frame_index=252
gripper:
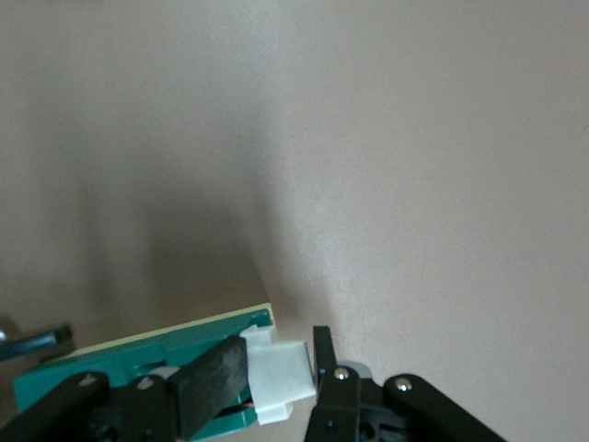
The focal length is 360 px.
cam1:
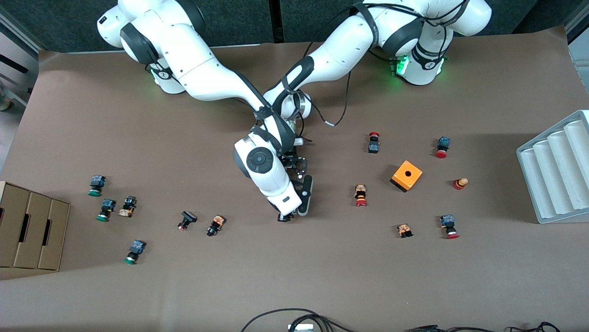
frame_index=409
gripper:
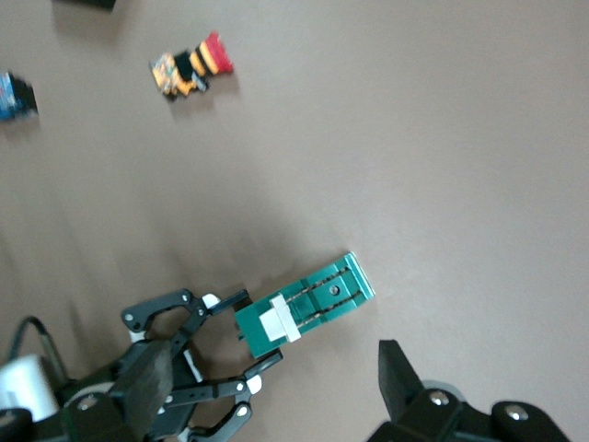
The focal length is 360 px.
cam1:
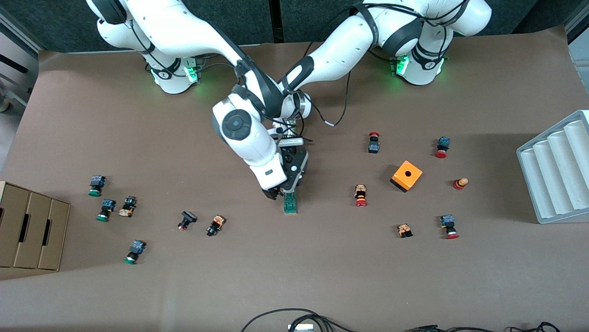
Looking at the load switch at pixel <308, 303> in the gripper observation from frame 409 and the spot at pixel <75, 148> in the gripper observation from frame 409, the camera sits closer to the load switch at pixel <308, 303> in the gripper observation from frame 409.
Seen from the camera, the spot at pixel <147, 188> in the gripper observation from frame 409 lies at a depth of 36.3 cm.
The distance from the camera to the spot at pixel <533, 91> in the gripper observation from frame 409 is 34.1 cm.
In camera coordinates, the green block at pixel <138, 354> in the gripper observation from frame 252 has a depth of 16.3 cm.
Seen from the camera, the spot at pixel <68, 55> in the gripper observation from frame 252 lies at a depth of 19.8 cm.
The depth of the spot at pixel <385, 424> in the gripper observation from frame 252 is 10.3 cm.
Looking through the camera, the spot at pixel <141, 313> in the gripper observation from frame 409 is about 30.0 cm away.
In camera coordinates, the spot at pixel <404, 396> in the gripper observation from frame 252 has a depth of 10.4 cm.
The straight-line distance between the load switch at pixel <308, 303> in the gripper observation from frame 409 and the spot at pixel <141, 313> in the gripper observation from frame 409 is 14.2 cm.
